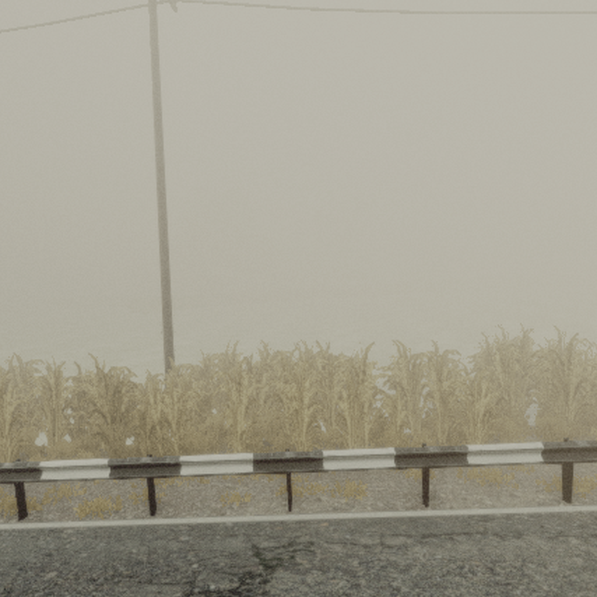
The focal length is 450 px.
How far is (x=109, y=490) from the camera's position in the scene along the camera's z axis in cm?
716

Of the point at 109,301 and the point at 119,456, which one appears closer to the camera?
the point at 119,456

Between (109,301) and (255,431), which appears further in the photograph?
(109,301)

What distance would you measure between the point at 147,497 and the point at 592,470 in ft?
24.2

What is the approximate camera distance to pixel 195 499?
6807 millimetres

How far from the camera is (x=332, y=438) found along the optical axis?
9302 mm

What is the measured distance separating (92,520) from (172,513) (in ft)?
3.68

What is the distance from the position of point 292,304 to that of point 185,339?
31534mm

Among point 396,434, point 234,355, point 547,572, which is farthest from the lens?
point 234,355

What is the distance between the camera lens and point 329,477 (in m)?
7.56

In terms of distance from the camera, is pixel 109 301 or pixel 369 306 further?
pixel 109 301

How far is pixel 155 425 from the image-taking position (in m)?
7.95

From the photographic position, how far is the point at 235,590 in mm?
4404

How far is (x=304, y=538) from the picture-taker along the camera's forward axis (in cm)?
541

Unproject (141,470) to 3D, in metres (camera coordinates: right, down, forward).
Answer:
(-2.25, 2.48, 6.04)

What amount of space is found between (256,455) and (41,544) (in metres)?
3.00

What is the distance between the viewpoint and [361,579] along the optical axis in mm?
4607

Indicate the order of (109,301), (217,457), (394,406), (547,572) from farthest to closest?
(109,301), (394,406), (217,457), (547,572)

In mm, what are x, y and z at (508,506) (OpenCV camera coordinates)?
(2965, 3013, 6461)
